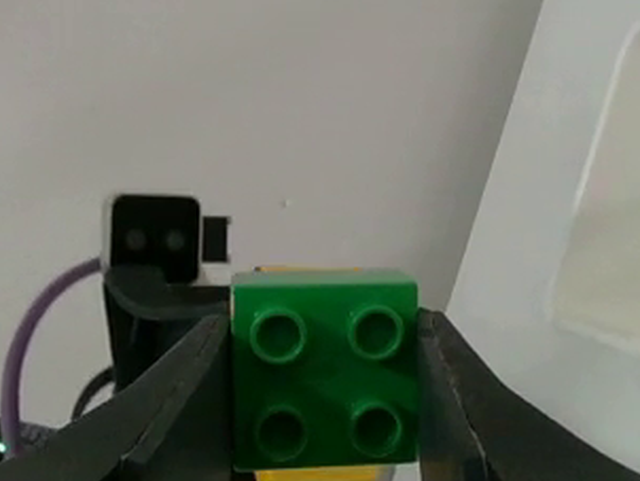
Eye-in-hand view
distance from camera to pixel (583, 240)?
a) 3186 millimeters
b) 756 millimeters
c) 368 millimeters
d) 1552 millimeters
c
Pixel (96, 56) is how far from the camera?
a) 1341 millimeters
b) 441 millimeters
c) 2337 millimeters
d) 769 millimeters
d
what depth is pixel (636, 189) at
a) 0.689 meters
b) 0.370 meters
b
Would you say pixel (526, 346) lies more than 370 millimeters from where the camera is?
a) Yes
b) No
a
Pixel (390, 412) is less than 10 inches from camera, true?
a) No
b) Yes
b
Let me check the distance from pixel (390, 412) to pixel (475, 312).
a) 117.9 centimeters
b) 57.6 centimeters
b
